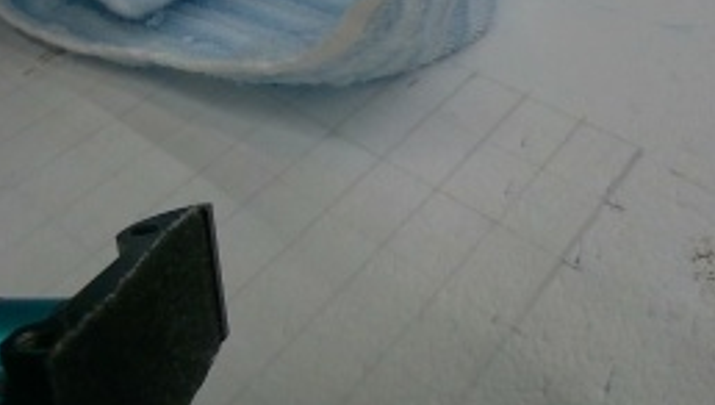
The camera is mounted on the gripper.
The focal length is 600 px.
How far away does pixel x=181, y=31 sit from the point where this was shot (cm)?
21.7 cm
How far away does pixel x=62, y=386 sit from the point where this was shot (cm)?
6.3 cm
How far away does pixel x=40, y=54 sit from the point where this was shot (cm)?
22.0 cm
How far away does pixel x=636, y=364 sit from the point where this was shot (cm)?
12.7 cm
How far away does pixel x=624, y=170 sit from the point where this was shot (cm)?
16.3 cm
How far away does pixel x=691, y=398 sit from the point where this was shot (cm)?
12.1 cm
